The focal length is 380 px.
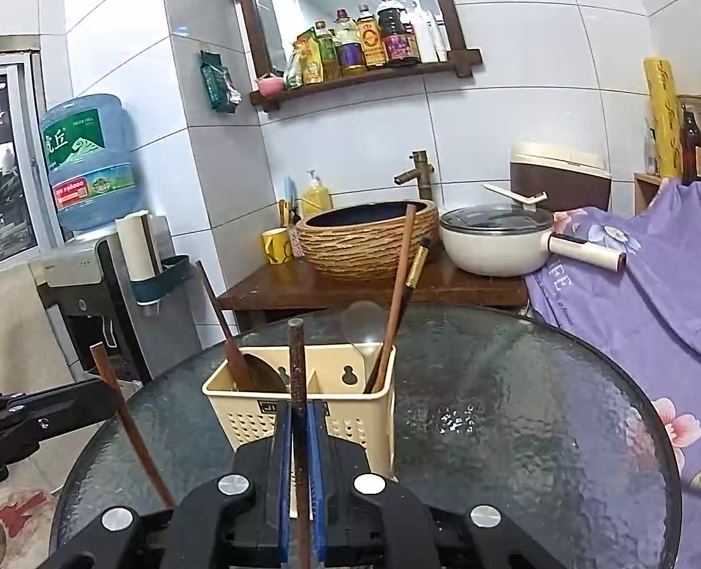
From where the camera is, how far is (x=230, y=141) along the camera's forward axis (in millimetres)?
1093

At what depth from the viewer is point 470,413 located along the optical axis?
1.398ft

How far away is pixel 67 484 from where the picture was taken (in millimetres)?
339

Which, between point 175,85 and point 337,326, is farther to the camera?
point 175,85

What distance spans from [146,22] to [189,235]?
0.702 metres

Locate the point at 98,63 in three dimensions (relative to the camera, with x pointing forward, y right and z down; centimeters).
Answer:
(88.3, -79.1, -76.8)

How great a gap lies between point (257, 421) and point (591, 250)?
698 mm

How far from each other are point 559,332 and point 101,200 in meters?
1.099

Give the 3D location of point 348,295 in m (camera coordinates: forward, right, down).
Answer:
(0.866, -0.004, 0.024)

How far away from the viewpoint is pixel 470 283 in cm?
81.3

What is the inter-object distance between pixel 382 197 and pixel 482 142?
0.388 m

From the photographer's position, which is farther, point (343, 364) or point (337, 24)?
point (337, 24)

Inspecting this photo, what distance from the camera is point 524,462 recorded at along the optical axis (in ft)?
1.096

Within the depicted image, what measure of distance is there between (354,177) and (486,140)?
0.462 metres

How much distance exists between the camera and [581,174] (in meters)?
0.816

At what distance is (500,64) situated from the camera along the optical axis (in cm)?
97.4

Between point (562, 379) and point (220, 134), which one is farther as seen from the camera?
point (220, 134)

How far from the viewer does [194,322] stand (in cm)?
113.6

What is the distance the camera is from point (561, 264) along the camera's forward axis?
73.1 centimetres

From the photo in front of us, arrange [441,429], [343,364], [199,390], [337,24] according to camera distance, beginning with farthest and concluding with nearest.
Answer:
[337,24] > [199,390] > [441,429] > [343,364]

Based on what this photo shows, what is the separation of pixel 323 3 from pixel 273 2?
19.5 cm

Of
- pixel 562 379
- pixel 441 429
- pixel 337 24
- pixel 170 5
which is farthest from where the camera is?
pixel 337 24

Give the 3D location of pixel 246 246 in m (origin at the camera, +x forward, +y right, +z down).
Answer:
(1.159, -0.327, -0.122)
